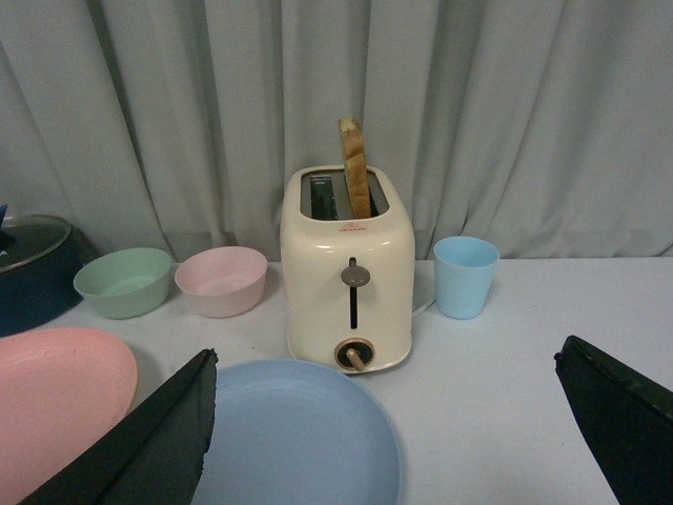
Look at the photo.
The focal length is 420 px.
- The gripper should point straight at the blue plate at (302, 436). How far must it move in each in-plane direction?
- Left 0.040 m, down 0.256 m.
- Say how far the tool tip is from the cream toaster.
- Approximately 0.269 m.
- How far does the hand need to go straight ahead to be even with the blue plate?
- Approximately 0.168 m.
